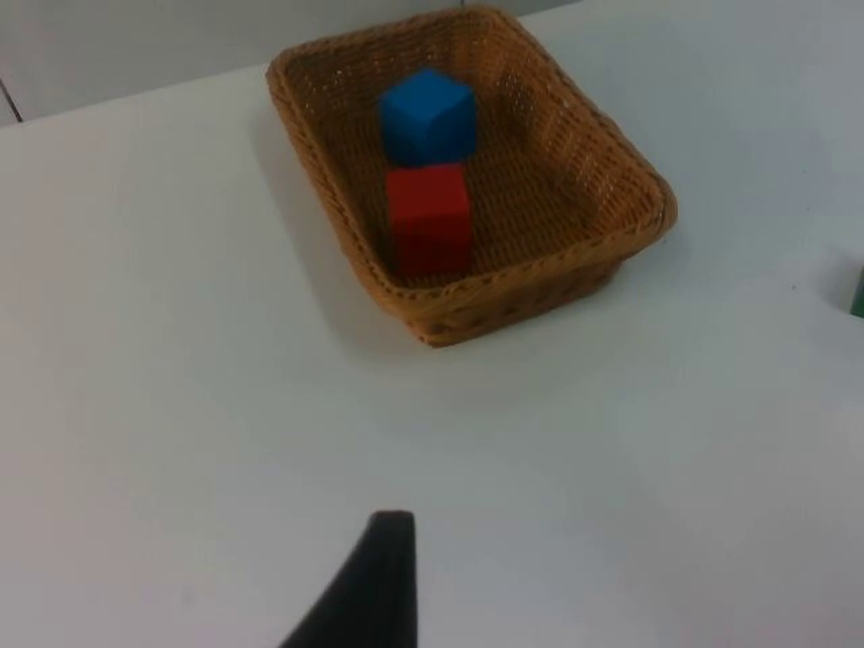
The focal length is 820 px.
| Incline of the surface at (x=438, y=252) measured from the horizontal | 90 degrees |
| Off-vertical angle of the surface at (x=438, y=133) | 0 degrees |
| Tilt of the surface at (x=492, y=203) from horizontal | 1 degree |
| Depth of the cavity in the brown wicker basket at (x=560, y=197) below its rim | 5 cm |
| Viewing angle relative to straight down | 41 degrees |
